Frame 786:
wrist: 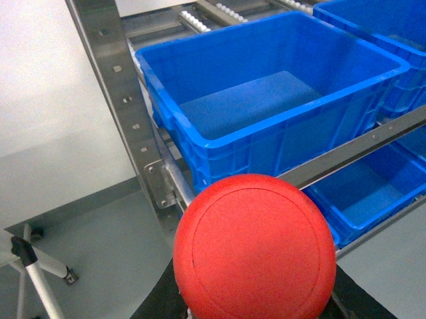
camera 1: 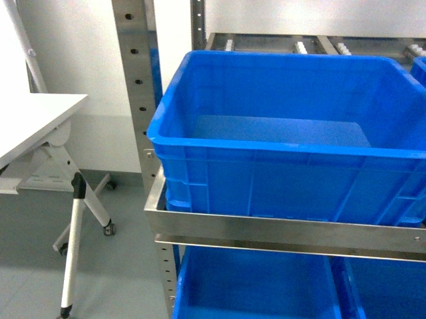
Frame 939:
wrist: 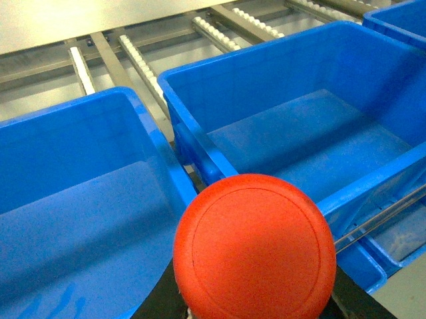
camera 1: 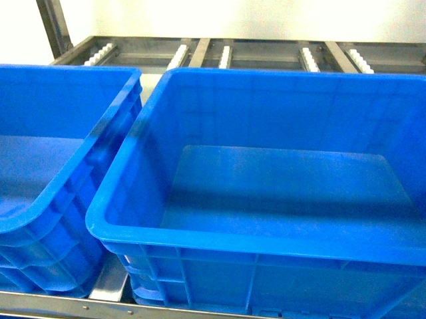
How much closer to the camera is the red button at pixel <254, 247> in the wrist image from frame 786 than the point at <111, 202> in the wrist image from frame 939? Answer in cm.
39.8 centimeters.
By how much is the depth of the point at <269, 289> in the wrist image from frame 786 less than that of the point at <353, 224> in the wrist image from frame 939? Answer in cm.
34.4 centimeters.
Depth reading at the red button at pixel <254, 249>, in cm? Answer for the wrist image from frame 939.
6.2 centimeters.
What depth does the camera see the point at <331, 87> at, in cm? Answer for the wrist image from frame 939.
64.0 centimeters.
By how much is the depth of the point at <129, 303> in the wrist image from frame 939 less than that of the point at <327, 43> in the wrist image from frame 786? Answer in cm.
24.6 centimeters.
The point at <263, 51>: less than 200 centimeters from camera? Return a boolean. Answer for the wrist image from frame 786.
True
